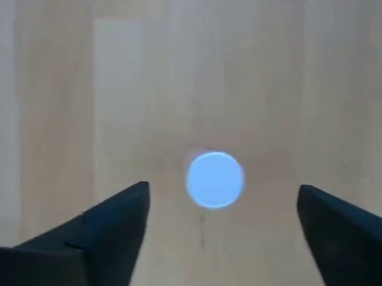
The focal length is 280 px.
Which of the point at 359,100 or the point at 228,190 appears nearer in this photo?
the point at 228,190

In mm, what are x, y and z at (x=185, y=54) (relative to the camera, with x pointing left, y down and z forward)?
(3, -59, 187)

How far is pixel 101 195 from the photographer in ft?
0.622

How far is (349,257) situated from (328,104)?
0.471ft

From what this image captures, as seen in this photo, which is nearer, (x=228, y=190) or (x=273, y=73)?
(x=228, y=190)

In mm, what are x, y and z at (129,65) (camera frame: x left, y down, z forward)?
(40, -51, 186)

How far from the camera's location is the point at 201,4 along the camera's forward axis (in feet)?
0.610

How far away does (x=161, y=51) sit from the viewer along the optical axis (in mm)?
187

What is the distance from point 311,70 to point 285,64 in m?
0.019

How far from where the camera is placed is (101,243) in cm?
6.5

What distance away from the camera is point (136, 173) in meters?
0.190

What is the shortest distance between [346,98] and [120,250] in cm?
18.4

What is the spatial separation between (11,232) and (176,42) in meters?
0.169

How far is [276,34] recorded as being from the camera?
0.619 feet

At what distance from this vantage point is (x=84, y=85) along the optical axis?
0.609 ft

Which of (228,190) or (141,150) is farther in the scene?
(141,150)

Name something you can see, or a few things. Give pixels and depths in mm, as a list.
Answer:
- pink bottle (215,180): 131 mm

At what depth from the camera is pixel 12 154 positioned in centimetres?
18.6
